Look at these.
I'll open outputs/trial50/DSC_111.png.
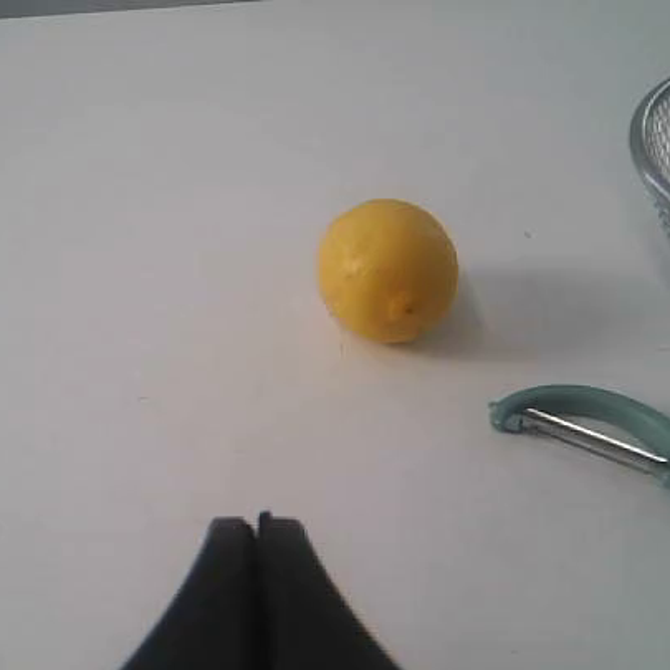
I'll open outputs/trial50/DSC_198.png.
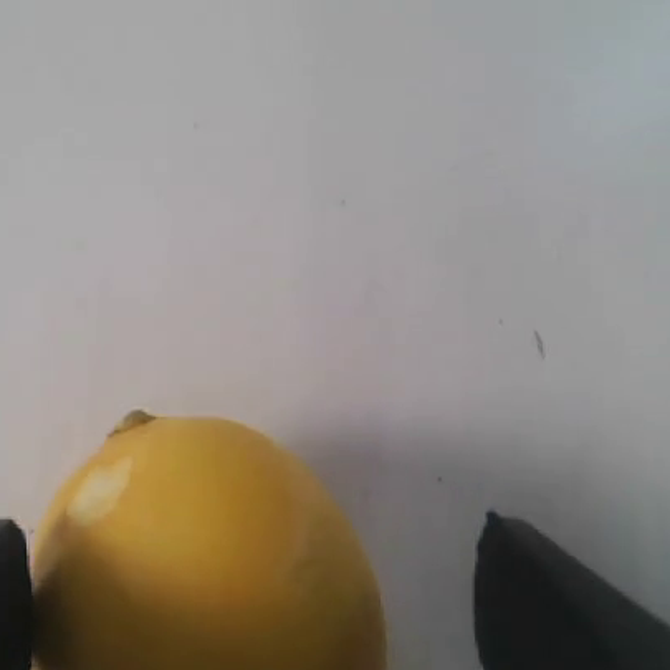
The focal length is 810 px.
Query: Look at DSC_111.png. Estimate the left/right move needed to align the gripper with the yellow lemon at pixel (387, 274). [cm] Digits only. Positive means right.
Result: +4.9
